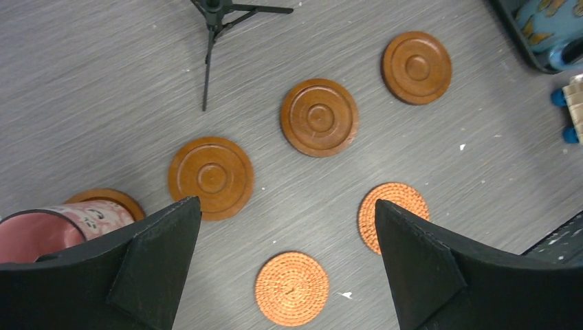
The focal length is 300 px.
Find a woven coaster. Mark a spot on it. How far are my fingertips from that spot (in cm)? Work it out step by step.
Where the fingertips would meet: pixel (286, 202), depth ≈ 14.9 cm
Woven coaster: pixel (292, 285), depth ≈ 39.8 cm
Forward = object depth - fingertip depth = 39.8 - 14.9 = 24.9 cm
Right of the fingertips ≈ 0.4 cm
Down from the fingertips ≈ 14.2 cm
Straight-line distance = sqrt(forward^2 + right^2 + down^2) = sqrt(24.9^2 + 0.4^2 + 14.2^2) = 28.7 cm
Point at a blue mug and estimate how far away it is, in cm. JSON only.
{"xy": [549, 18], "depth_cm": 42.7}
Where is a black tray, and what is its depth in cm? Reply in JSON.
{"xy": [521, 42], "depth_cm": 45.8}
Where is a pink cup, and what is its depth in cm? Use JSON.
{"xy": [43, 230], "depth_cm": 25.0}
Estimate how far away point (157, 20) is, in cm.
39.2
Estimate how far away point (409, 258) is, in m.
0.105
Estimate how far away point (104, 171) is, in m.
0.374
